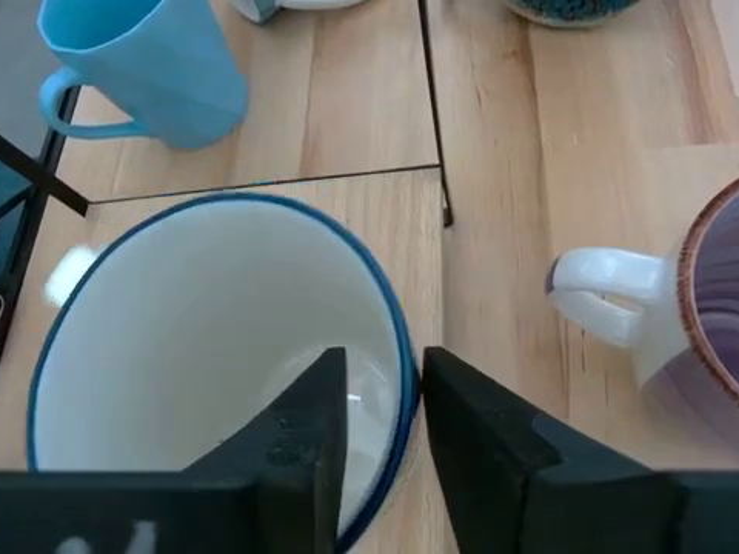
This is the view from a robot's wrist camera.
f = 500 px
the spot at pixel (351, 50) to the spot at pixel (183, 305) straight line (centimetres): 25.8
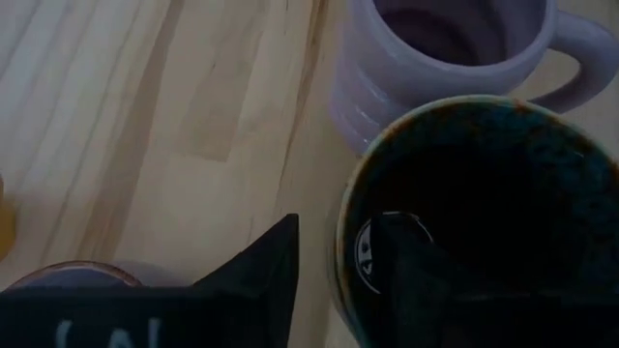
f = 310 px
the spot at pixel (207, 64) to the spot at pixel (17, 87) straight line (centimetres): 15.8
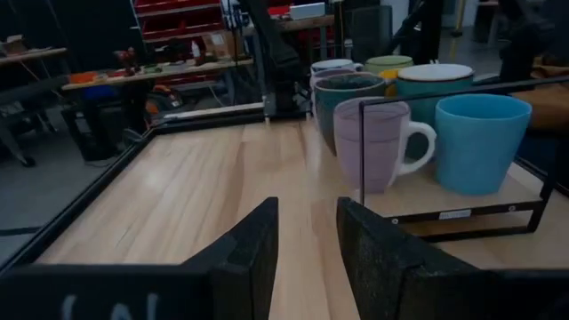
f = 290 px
the spot at pixel (189, 103) to the spot at pixel (31, 238) straight line (centimetres): 312.0
